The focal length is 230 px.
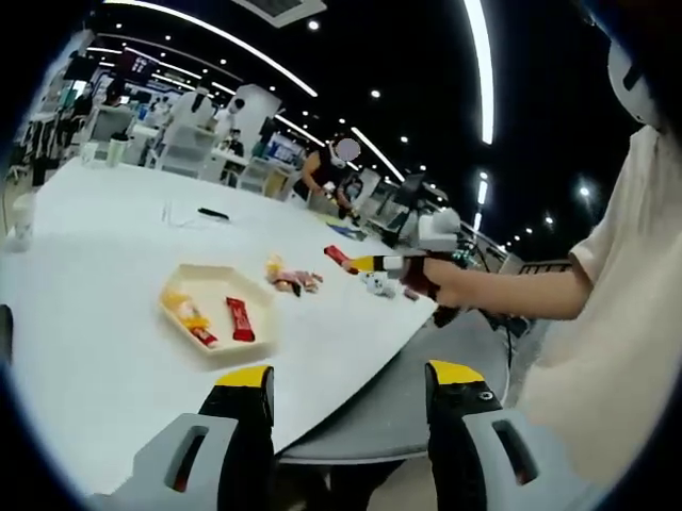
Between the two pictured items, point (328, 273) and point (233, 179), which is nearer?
point (328, 273)

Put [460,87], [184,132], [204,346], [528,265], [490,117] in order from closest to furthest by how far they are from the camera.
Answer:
1. [204,346]
2. [184,132]
3. [490,117]
4. [460,87]
5. [528,265]

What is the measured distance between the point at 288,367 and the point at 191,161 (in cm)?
197.1

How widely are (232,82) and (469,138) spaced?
577.6cm

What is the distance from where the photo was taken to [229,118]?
3.111m

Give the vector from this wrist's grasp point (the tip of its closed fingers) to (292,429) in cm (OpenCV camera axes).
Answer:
(-6.3, 16.1, 9.5)

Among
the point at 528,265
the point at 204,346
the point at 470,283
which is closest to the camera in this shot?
the point at 204,346

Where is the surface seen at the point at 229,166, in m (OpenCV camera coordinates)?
(-1.667, -1.368, 2.770)

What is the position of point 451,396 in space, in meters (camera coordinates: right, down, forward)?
(0.042, 0.053, 0.070)

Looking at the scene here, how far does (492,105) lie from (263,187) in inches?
122.67

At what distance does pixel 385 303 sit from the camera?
0.783 meters

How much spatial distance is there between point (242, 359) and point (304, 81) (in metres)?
4.725

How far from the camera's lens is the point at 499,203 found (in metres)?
4.159

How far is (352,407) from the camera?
1.062ft

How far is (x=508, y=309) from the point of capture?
0.893 feet

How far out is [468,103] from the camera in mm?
2227

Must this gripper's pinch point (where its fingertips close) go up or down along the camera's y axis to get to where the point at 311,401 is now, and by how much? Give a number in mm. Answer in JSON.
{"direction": "down", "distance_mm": 153}

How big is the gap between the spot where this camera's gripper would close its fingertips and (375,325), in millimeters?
499

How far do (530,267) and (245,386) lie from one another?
21.397ft

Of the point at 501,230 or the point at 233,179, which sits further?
the point at 501,230

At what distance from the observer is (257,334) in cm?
33.7

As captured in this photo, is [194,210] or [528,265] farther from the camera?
[528,265]

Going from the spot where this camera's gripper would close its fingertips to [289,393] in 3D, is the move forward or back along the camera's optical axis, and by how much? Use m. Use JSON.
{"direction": "forward", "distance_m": 0.149}

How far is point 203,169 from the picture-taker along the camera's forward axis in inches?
63.67

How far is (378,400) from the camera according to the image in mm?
357

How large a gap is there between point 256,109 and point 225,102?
1.002 metres

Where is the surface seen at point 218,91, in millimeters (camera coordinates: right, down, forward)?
(-3294, -4457, 3961)
